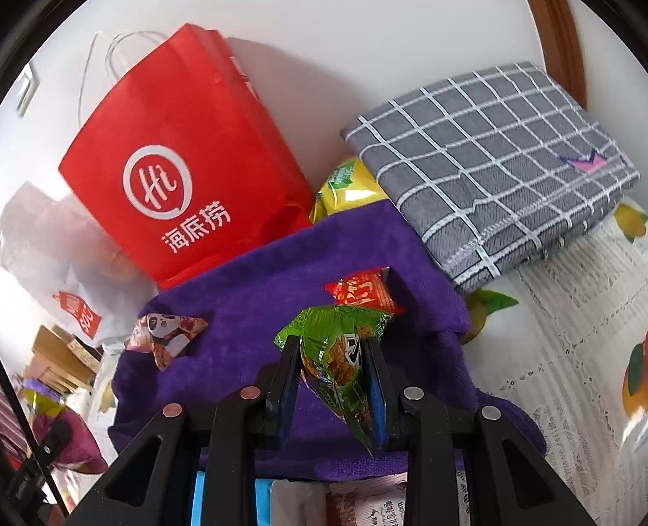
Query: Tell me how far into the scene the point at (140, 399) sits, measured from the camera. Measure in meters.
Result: It's about 0.208 meters away.
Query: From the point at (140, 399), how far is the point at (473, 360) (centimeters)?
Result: Approximately 32.4 centimeters.
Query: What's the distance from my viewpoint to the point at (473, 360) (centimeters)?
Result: Roughly 13.3 centimeters.
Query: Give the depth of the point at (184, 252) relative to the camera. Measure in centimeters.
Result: I'd say 27.1 centimeters.
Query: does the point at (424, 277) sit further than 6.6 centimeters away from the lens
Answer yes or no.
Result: yes
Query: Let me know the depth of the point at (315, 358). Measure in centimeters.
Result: That's 8.9 centimeters.
